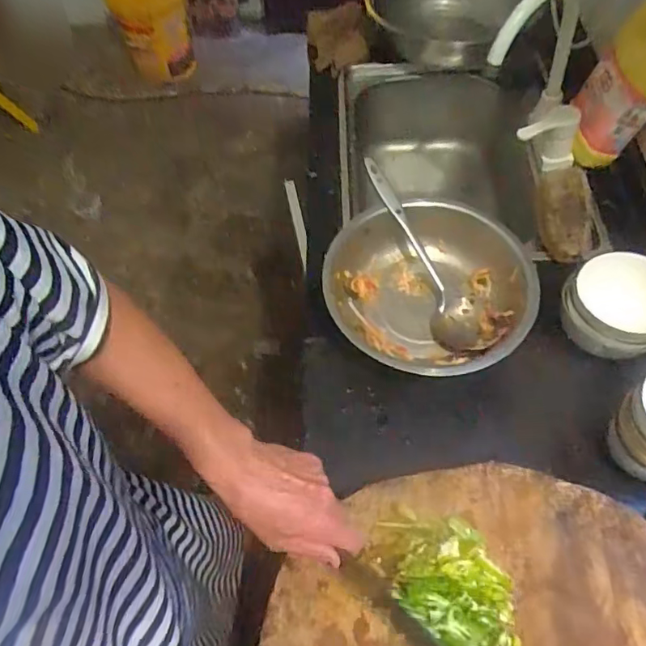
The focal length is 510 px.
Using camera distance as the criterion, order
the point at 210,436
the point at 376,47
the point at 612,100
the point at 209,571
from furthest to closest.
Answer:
the point at 376,47
the point at 612,100
the point at 209,571
the point at 210,436

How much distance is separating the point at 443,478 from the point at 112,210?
0.913 metres

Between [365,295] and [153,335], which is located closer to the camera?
[153,335]

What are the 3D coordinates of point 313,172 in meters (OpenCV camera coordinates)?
(-0.016, -0.255, 0.874)

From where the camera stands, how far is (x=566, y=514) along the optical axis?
0.529 m

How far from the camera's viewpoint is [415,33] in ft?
3.235

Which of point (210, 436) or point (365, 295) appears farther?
point (365, 295)

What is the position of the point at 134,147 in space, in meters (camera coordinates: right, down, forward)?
(-0.386, -0.359, 1.054)

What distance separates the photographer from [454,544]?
49.2cm

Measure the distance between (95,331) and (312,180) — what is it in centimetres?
56.9

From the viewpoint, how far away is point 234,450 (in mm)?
431

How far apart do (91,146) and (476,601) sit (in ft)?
3.460

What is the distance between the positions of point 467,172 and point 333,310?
679 mm

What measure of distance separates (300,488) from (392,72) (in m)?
0.925

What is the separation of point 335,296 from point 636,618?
0.471m

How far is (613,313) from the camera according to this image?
643 mm

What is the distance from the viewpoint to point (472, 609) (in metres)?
0.472

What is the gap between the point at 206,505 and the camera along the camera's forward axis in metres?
0.705

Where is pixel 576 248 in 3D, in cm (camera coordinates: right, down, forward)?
(36.6, -10.8, 74.1)

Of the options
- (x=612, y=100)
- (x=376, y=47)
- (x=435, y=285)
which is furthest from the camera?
(x=376, y=47)

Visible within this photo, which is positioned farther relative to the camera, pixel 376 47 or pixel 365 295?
pixel 376 47

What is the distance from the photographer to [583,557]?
0.508 metres

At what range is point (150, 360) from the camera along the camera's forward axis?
430 mm
